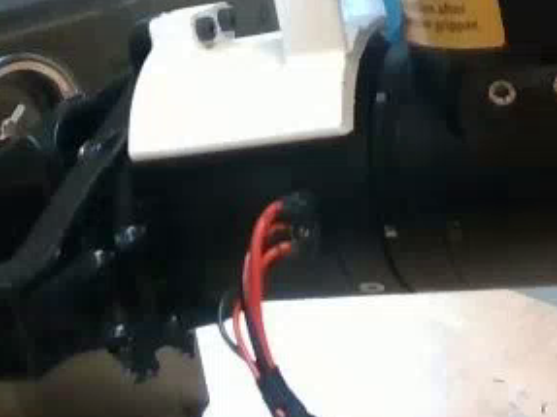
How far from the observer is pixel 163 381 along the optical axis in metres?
0.579

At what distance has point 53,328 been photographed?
0.733 feet

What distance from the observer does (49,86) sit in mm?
349

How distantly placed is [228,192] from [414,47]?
0.049 metres

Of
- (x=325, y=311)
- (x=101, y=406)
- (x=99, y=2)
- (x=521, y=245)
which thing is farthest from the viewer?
(x=325, y=311)

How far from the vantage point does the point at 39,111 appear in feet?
1.150

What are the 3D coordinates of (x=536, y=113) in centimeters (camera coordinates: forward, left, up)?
(23.1, -5.0, 1.9)

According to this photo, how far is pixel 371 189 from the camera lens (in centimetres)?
24.3

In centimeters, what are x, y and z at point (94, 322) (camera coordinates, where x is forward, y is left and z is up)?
(23.5, 3.7, -2.3)

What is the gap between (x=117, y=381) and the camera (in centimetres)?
55.3

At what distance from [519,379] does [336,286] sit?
48.7 centimetres

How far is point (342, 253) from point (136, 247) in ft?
0.144

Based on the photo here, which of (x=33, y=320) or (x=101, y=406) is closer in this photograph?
(x=33, y=320)

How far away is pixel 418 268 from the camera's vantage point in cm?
25.3

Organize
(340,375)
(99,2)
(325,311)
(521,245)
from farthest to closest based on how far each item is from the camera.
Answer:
1. (325,311)
2. (340,375)
3. (99,2)
4. (521,245)

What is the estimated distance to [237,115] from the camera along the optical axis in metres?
0.245

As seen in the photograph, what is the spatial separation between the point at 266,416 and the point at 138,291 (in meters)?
0.450

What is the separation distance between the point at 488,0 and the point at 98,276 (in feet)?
0.305

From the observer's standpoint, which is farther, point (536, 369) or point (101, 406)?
point (536, 369)

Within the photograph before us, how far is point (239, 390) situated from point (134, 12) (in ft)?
1.274

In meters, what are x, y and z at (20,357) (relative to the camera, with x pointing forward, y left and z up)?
(0.219, 0.048, -0.028)

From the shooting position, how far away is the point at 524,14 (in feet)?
0.728

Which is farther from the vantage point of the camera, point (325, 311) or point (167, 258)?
point (325, 311)
